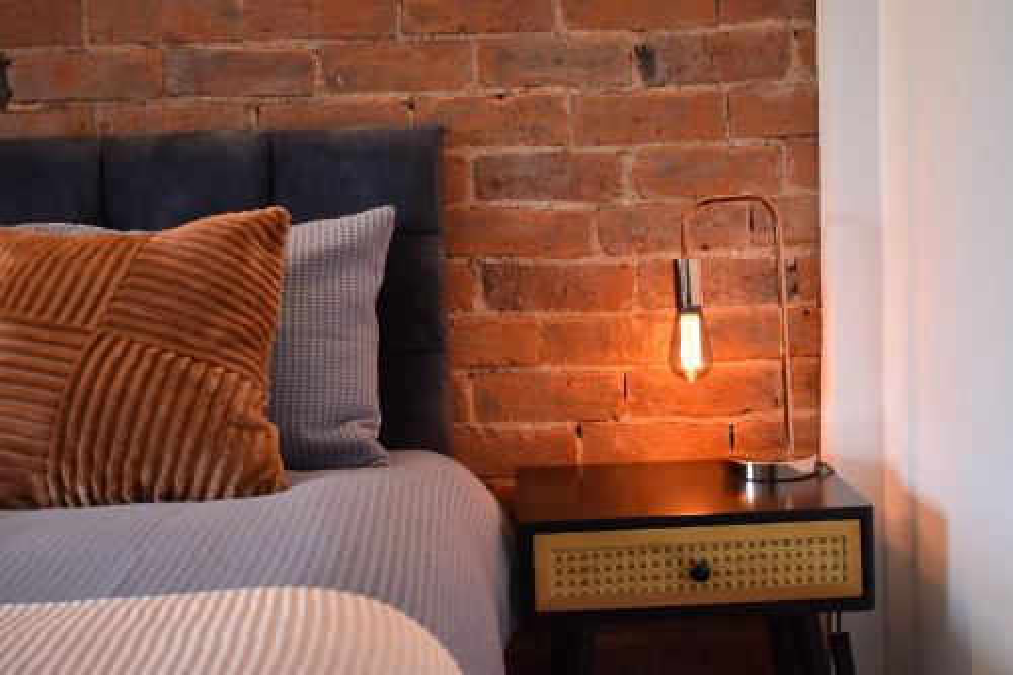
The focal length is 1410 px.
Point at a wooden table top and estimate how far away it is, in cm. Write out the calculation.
Position in the image: (667, 493)
Endpoints: (517, 493), (866, 501)
Size in the image = √((866 − 517)² + (501 − 493)²) = 349 px
Physical size ≈ 50.4 cm
Depth = focal length × physical size / size in the image = 1410 × 50.4 / 349 = 203.6 cm
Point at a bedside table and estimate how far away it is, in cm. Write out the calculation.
Position in the image: (691, 554)
Endpoints: (521, 542), (870, 562)
Size in the image = √((870 − 521)² + (562 − 542)²) = 350 px
Physical size ≈ 47.9 cm
Depth = focal length × physical size / size in the image = 1410 × 47.9 / 350 = 193.0 cm
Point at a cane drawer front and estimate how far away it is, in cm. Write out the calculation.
Position in the image: (699, 564)
Endpoints: (537, 572), (862, 556)
Size in the image = √((862 − 537)² + (572 − 556)²) = 325 px
Physical size ≈ 44.5 cm
Depth = focal length × physical size / size in the image = 1410 × 44.5 / 325 = 193.1 cm
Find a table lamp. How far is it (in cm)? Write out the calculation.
Position in the image: (702, 355)
Endpoints: (693, 203), (774, 481)
Size in the image = √((774 − 693)² + (481 − 203)²) = 290 px
Physical size ≈ 42.7 cm
Depth = focal length × physical size / size in the image = 1410 × 42.7 / 290 = 207.6 cm
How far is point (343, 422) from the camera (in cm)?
199.2
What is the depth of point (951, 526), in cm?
203.9
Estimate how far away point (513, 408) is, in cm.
234.1
